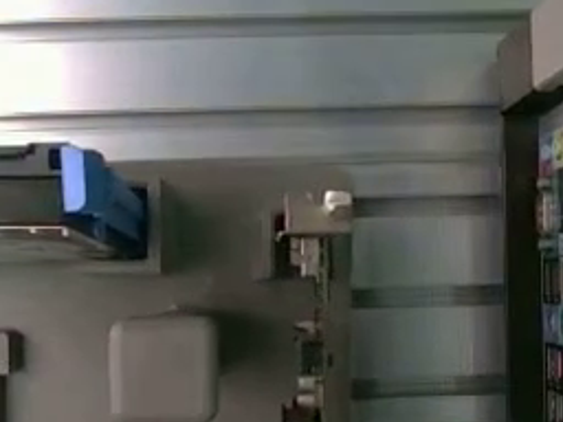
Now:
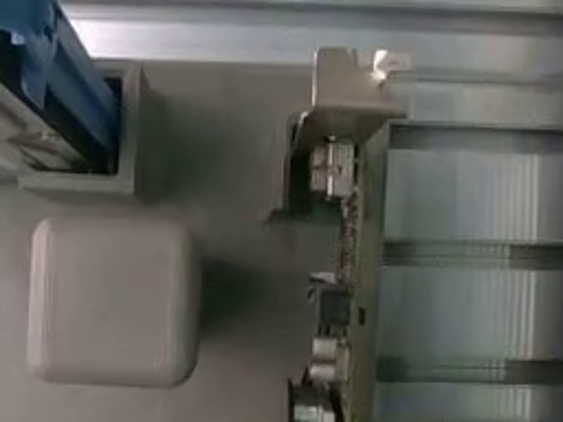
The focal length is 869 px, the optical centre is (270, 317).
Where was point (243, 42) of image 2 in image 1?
[234, 142]
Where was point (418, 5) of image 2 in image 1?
[369, 105]
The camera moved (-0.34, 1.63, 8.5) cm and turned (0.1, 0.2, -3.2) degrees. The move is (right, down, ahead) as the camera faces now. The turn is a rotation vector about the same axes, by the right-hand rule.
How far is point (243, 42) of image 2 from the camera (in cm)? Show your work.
In image 1: (234, 142)
Lens distortion: small
With the camera's turn undone = (234, 142) rotated by (-0.1, -0.2, 3.2) degrees = (241, 142)
Parallax in y = 142 − 42 = 100 px
Pixels from centre = 142 − 317 = -175 px
Depth = (focal length × move down − pixels from centre × move ahead) ÷ parallax = (869 × 1.63 − (-175) × 8.5) ÷ 100 = (1416.47 − (-1487.5)) ÷ 100 = 2903.97 ÷ 100 = 29.0 cm
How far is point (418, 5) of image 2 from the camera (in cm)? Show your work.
In image 1: (369, 105)
Lens distortion: small
With the camera's turn undone = (369, 105) rotated by (-0.1, -0.2, 3.2) degrees = (378, 112)
Parallax in y = 112 − 5 = 107 px
Pixels from centre = 112 − 317 = -205 px
Depth = (focal length × move down − pixels from centre × move ahead) ÷ parallax = (869 × 1.63 − (-205) × 8.5) ÷ 107 = (1416.47 − (-1742.5)) ÷ 107 = 3158.97 ÷ 107 = 29.5 cm
